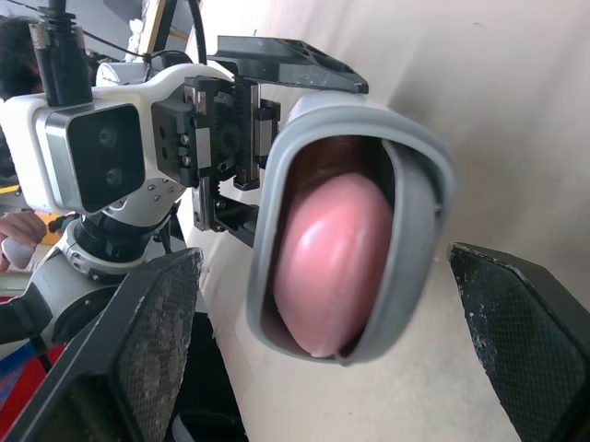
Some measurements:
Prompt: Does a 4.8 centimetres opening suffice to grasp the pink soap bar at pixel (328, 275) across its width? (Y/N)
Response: Y

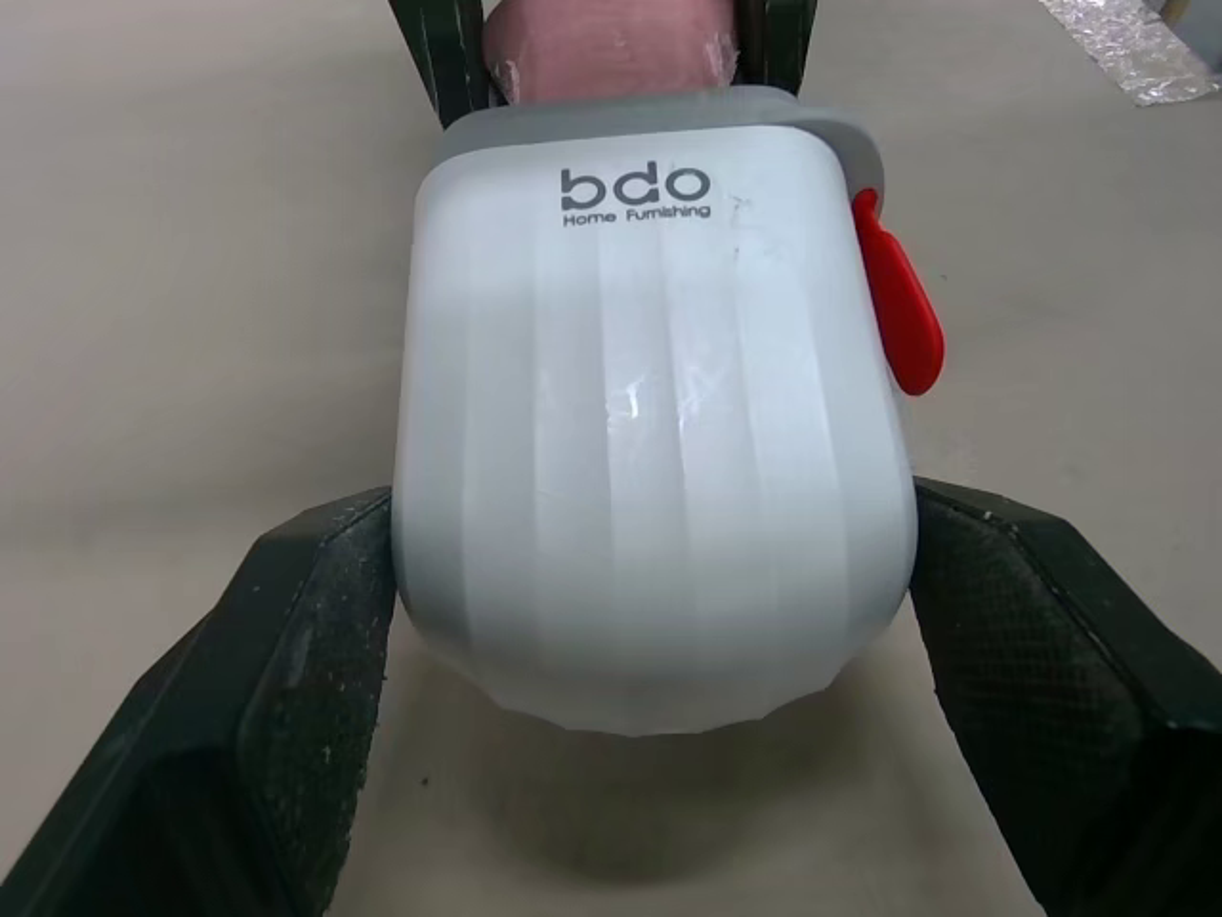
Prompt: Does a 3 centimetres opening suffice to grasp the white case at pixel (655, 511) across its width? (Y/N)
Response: N

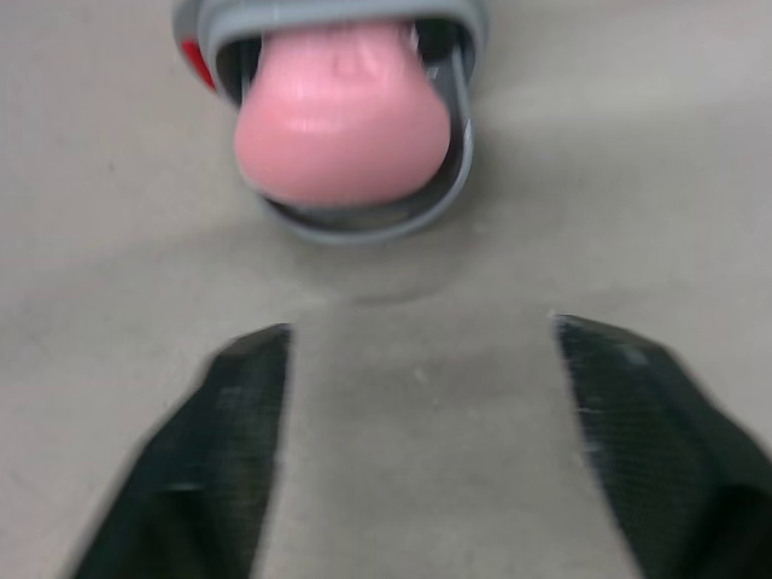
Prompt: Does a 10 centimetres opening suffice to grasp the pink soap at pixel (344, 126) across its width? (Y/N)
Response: Y

